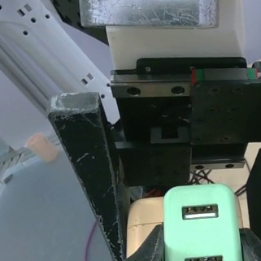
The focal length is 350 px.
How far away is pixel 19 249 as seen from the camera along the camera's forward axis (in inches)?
27.84

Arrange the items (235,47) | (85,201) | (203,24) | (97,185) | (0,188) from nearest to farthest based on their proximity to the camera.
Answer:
(203,24), (235,47), (97,185), (85,201), (0,188)

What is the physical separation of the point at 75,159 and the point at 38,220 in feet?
2.052

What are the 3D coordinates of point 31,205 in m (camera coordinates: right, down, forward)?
(-0.206, 0.162, 0.811)

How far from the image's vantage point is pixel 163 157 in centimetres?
19.6

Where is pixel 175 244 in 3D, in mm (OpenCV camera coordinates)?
(15, 38, 115)

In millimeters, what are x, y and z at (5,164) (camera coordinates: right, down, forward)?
(-340, 99, 1083)

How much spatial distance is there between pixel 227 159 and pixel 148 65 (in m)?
0.090

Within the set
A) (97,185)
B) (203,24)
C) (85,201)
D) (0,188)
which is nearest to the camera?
(203,24)

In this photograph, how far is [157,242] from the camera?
0.382ft

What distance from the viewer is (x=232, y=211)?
4.63 inches

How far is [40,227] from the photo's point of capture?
0.723 meters

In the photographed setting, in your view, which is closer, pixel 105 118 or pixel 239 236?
pixel 239 236

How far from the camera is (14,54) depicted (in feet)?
2.682

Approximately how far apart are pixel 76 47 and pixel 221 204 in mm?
403

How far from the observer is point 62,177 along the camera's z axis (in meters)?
0.821

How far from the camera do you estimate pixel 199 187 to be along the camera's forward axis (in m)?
0.125

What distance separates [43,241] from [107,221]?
21.37 inches

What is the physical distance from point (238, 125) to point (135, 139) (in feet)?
0.188

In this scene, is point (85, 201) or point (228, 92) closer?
point (228, 92)

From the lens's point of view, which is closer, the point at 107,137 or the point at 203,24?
the point at 203,24

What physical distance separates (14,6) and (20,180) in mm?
571

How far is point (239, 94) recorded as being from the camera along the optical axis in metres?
0.154
